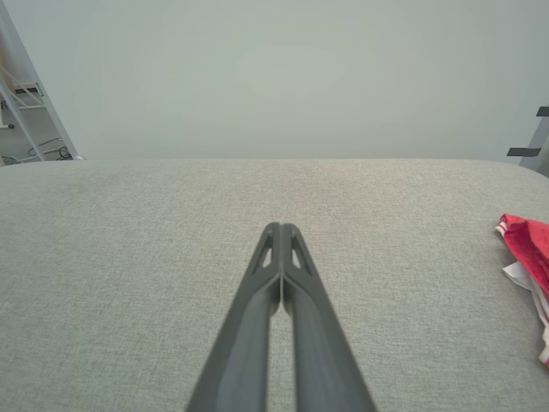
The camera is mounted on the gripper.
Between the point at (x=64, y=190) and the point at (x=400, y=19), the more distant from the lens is the point at (x=400, y=19).
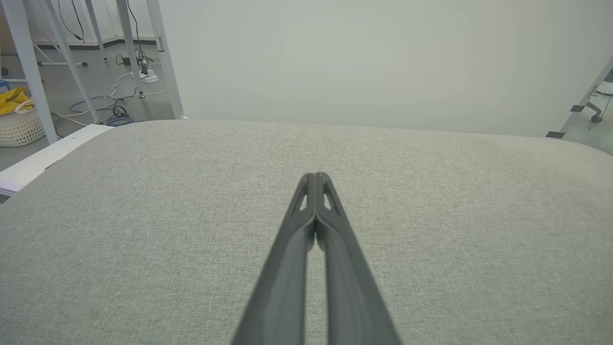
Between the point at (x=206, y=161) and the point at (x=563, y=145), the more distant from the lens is the point at (x=563, y=145).
